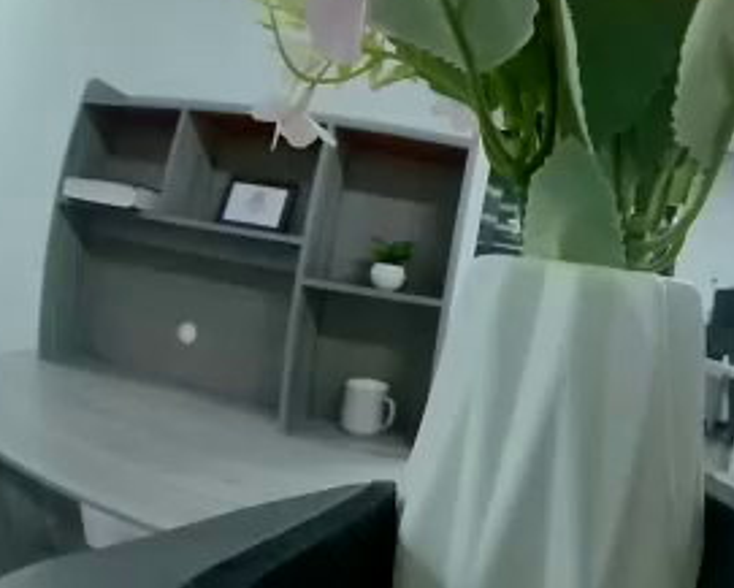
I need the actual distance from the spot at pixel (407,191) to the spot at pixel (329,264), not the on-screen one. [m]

0.218 m

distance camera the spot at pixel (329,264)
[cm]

86.9 cm

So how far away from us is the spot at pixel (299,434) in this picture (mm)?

770 mm

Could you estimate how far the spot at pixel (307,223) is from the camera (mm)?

740 mm

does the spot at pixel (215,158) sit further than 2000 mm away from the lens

Nope

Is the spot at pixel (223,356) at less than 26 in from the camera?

Nope

